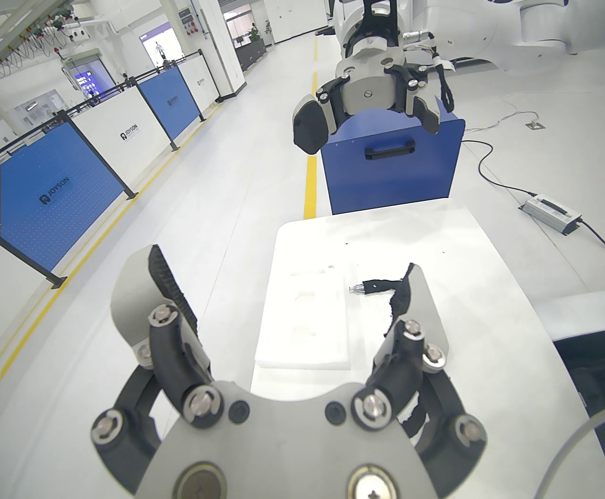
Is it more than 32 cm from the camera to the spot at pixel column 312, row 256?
Yes.
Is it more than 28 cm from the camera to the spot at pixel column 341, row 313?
Yes.
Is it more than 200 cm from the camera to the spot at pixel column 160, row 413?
No.
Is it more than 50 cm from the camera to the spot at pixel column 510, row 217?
Yes.
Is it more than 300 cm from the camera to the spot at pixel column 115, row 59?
Yes.
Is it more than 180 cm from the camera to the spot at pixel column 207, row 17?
Yes.
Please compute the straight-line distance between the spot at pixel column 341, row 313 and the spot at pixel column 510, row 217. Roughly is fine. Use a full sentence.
Going straight from the spot at pixel column 341, row 313 to the spot at pixel column 510, row 217 covers 149 cm.
